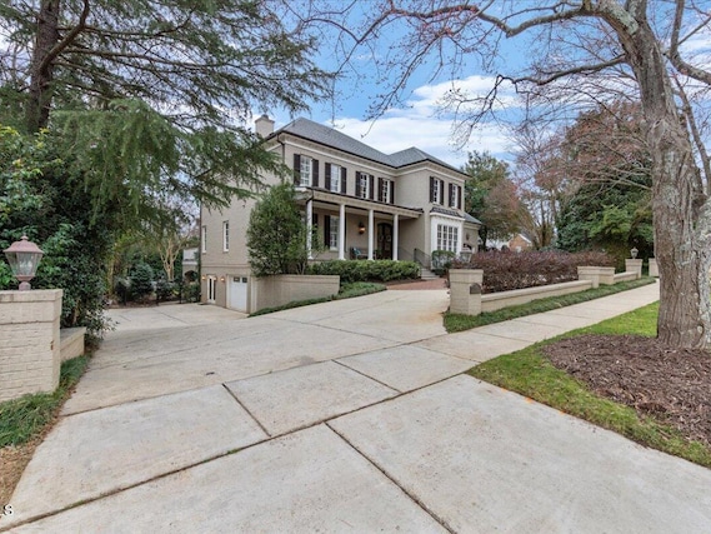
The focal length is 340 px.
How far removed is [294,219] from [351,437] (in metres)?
10.6

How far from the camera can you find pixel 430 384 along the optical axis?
3.60 metres

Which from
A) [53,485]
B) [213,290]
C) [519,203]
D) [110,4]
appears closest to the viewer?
[53,485]

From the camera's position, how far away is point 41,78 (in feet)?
18.6

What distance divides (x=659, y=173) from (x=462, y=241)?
20.3 m

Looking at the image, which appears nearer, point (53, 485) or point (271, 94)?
point (53, 485)

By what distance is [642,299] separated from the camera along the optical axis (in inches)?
375

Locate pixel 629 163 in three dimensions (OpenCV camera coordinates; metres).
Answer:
(6.95, -2.63, 8.38)

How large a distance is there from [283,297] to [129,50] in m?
8.43

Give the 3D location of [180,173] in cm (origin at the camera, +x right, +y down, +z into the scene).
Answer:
(-288, -155, 582)

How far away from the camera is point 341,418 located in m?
2.88

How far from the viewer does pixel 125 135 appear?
3.90 m

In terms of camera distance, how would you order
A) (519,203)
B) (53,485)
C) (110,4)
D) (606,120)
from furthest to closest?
(519,203)
(606,120)
(110,4)
(53,485)

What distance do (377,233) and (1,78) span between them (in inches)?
631

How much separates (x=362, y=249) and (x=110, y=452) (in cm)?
1664

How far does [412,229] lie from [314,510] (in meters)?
19.3

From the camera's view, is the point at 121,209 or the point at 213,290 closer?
the point at 121,209

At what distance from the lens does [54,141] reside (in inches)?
180

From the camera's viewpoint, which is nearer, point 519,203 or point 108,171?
point 108,171

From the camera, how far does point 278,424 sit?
109 inches

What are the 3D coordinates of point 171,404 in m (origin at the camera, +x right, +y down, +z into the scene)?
(-1.66, 1.25, 3.20)

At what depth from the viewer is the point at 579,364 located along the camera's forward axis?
3870mm

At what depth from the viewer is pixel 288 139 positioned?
15301 millimetres
